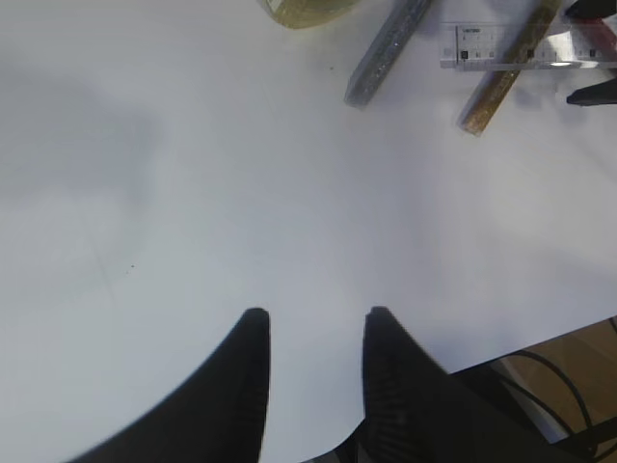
Identify the one closer to the camera: the surface at (x=485, y=114) or the surface at (x=166, y=197). Answer: the surface at (x=166, y=197)
distance from the surface at (x=567, y=80) to the surface at (x=97, y=210)? Answer: 33.4 cm
Estimate how far from the lens the surface at (x=341, y=75) is. Answer: 30.8 cm
